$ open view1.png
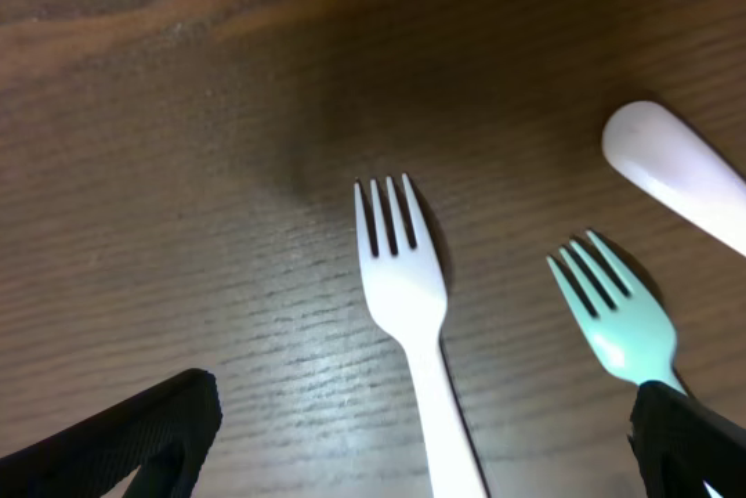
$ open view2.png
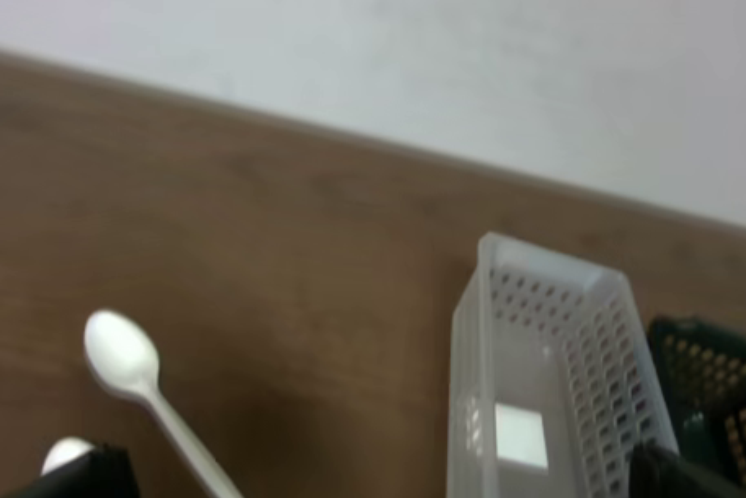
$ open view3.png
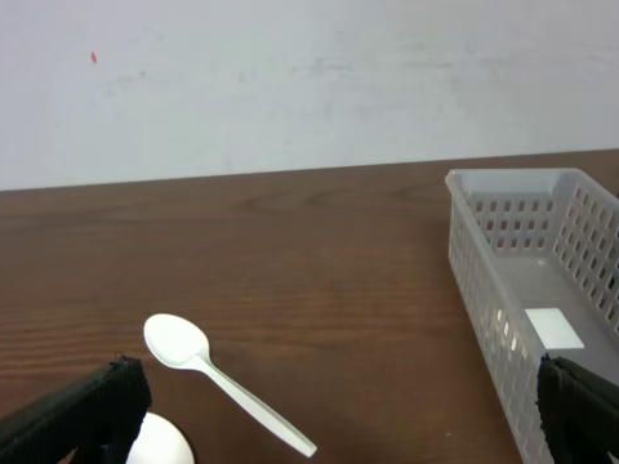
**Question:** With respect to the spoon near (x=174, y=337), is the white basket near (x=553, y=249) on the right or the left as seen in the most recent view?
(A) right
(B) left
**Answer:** A

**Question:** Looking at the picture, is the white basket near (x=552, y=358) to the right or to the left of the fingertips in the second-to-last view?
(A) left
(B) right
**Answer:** B

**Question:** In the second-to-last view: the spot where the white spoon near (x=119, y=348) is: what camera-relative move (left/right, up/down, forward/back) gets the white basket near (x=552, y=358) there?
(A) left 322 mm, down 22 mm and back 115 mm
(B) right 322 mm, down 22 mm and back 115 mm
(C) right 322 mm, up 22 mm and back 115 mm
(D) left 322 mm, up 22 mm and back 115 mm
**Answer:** D

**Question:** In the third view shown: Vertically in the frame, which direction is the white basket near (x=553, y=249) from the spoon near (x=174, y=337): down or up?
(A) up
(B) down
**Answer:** A

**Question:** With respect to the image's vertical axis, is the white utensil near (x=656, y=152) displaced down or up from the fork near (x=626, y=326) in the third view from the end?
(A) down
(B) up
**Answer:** B

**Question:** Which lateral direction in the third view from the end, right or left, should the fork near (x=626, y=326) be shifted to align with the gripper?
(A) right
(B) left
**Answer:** B

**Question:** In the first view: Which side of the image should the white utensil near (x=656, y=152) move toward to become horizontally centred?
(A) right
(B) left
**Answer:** B

